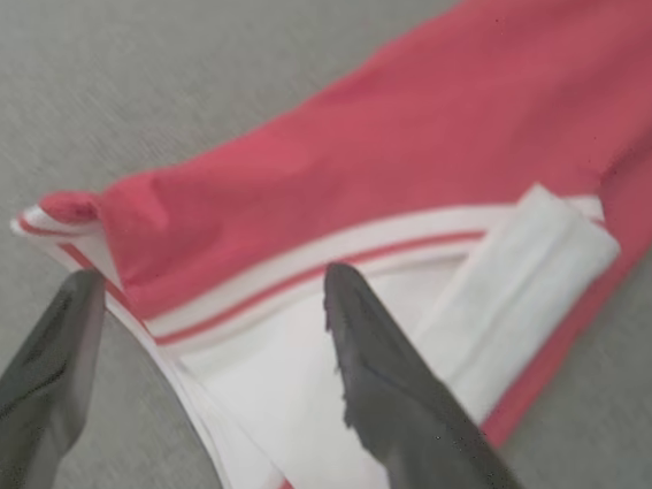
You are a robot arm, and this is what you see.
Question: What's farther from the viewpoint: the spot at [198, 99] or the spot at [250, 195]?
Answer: The spot at [198, 99].

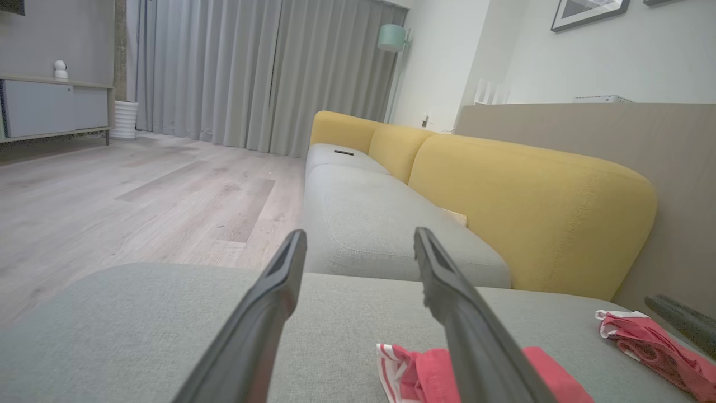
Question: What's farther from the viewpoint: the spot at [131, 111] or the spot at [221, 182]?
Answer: The spot at [131, 111].

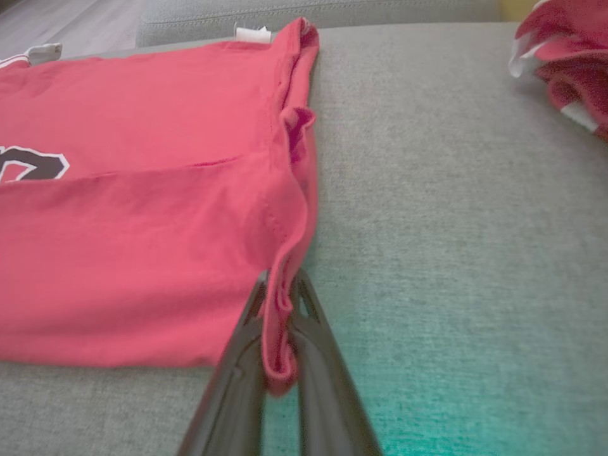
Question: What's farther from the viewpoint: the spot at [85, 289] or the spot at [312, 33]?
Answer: The spot at [312, 33].

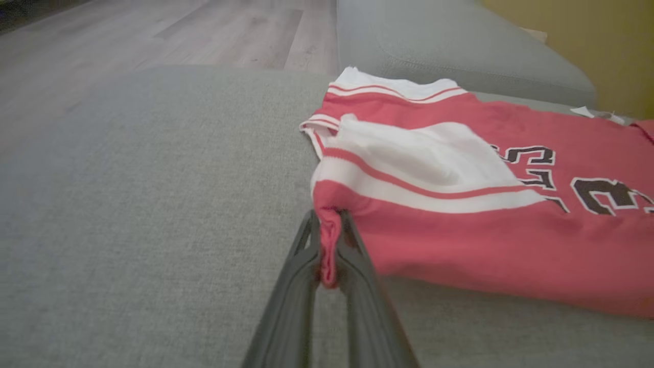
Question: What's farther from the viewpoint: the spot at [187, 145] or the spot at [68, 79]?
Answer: The spot at [68, 79].

